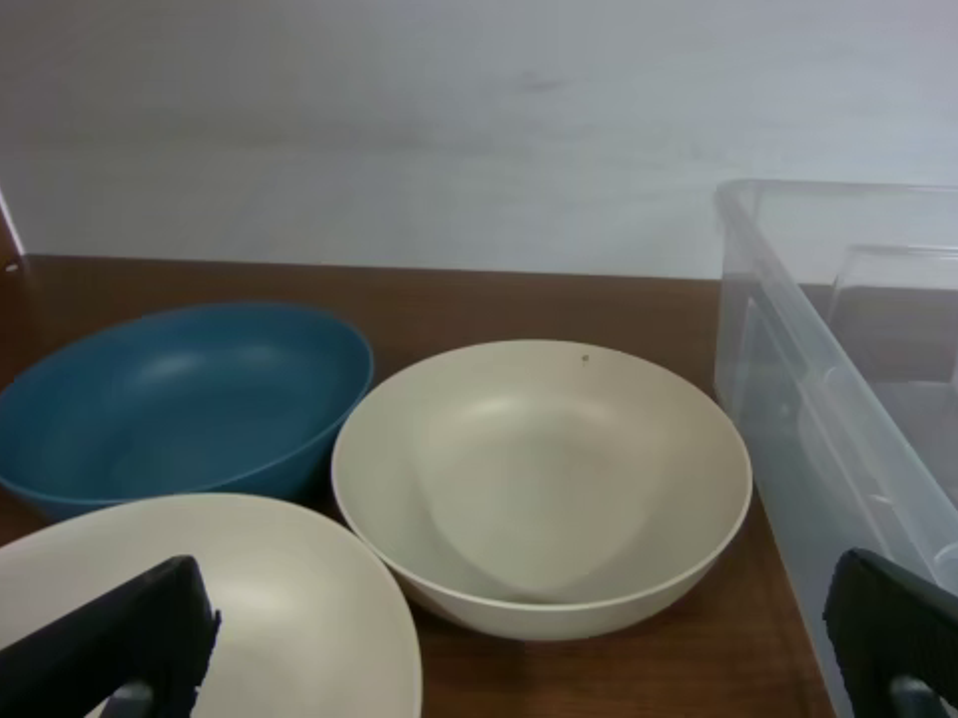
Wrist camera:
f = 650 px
In the gripper's forward direction, the gap from the tips to the white bowl at x=545, y=465 measures 23.9 centimetres.
From the fingertips, the distance to the blue plate at x=198, y=399 comes to 39.6 centimetres.
Horizontally, the white bowl at x=545, y=465 is offset from the gripper to the right.
